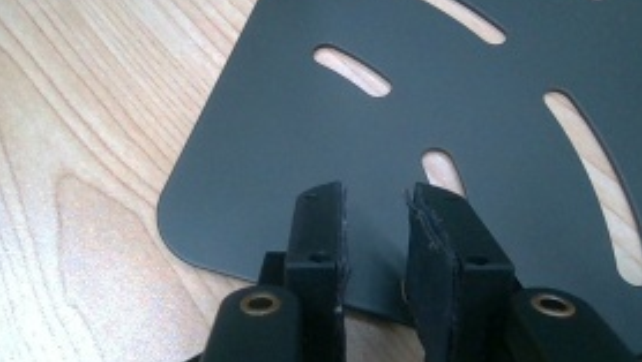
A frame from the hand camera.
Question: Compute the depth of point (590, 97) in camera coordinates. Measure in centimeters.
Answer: 13.9 cm.

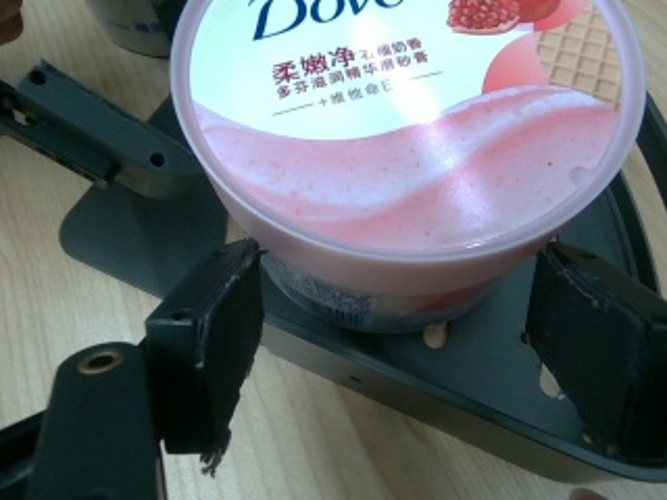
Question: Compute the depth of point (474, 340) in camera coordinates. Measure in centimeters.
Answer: 15.3 cm.

